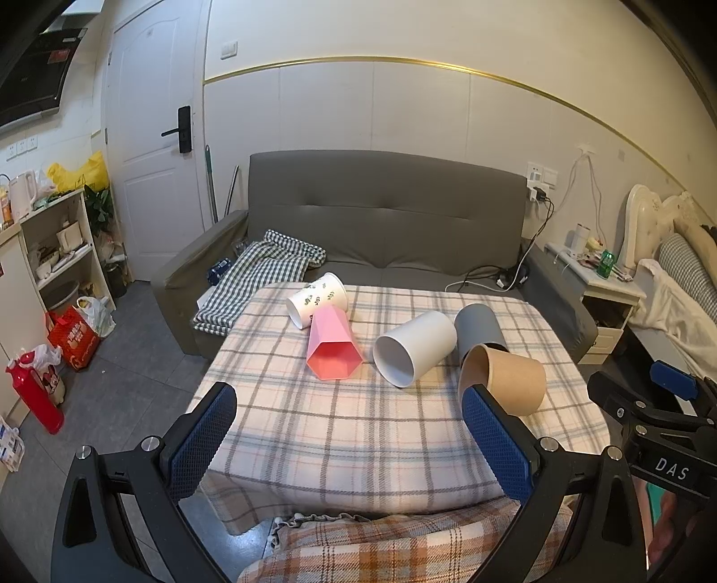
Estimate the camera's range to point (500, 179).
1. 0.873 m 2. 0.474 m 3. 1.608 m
1
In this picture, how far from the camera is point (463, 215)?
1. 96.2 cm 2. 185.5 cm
1
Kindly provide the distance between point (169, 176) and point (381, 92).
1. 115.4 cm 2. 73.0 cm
1
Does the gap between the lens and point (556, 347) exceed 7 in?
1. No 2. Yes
2
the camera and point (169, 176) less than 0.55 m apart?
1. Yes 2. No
2
